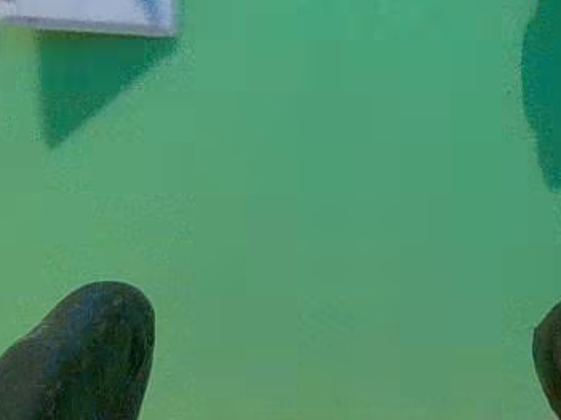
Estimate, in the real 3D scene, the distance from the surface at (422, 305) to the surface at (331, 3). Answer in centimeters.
11.6 centimeters.

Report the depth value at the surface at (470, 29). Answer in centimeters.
20.3 centimeters.

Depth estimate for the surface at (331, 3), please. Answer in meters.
0.196 meters.

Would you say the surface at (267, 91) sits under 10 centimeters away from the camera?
No.

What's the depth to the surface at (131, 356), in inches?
3.6 inches.

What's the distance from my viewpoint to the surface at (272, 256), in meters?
0.232 meters.

